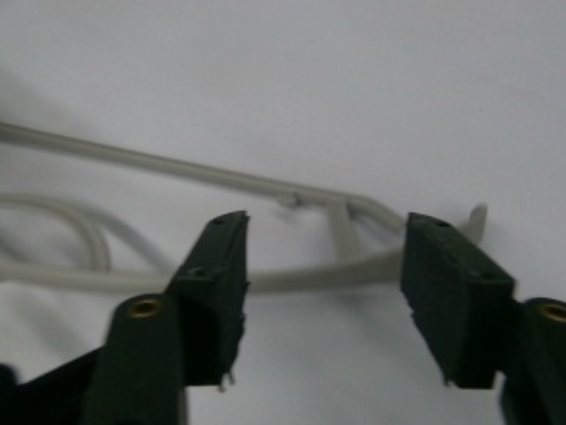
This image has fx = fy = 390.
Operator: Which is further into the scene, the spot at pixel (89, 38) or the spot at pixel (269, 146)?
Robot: spot at pixel (89, 38)
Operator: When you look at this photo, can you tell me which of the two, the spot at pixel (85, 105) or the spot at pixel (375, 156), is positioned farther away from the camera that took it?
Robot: spot at pixel (85, 105)
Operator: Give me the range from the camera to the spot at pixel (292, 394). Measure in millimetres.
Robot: 165
